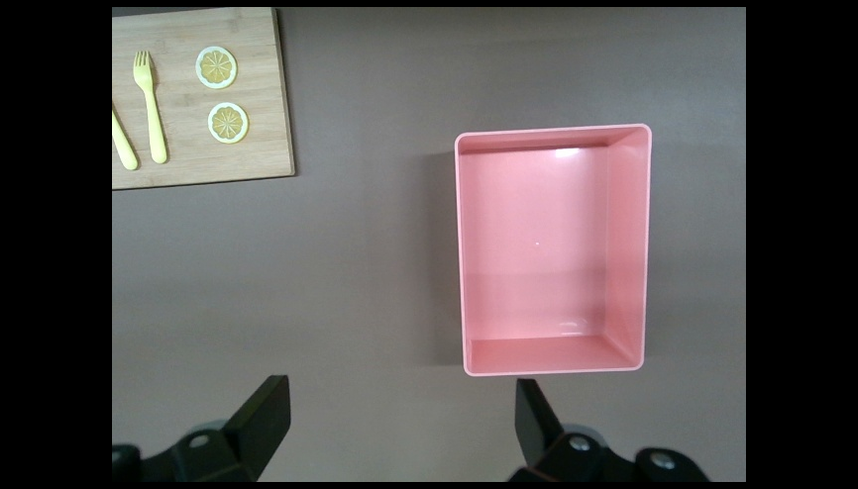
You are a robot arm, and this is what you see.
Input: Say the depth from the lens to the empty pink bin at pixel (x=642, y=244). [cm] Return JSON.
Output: {"answer_cm": 49.4}
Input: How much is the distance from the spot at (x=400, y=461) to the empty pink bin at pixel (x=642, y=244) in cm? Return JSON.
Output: {"answer_cm": 52.1}
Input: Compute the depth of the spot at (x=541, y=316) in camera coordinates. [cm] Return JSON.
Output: {"answer_cm": 60.8}
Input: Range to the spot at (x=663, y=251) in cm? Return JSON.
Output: {"answer_cm": 58.4}
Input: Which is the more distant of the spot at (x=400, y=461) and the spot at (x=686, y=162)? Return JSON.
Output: {"answer": "spot at (x=400, y=461)"}
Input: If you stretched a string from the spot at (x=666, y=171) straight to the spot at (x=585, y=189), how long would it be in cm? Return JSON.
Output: {"answer_cm": 12.1}
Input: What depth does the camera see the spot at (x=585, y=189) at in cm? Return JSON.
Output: {"answer_cm": 57.5}
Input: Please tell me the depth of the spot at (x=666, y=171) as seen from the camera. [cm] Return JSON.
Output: {"answer_cm": 56.5}
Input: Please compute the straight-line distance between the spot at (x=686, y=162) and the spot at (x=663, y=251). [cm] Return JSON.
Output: {"answer_cm": 13.6}
